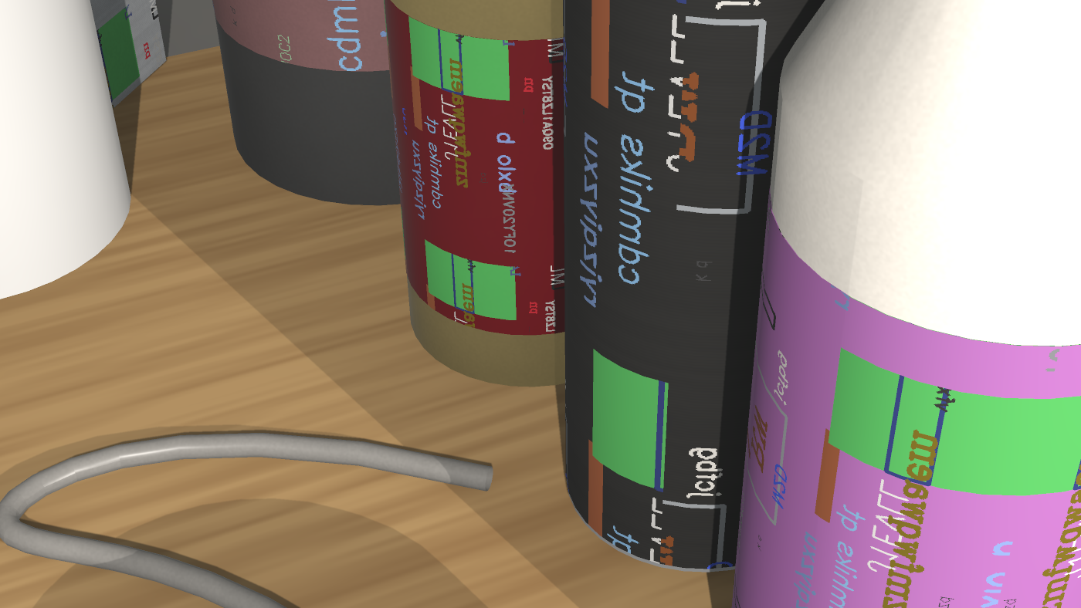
- Who's farther from the camera here, the spot at (936, 48) or the spot at (635, 157)?
- The spot at (635, 157)
- Who's farther from the camera here, the spot at (399, 113) or the spot at (917, 163)?
- The spot at (399, 113)
- Who's farther from the camera here, the spot at (678, 211) or the spot at (255, 511)?
- The spot at (255, 511)
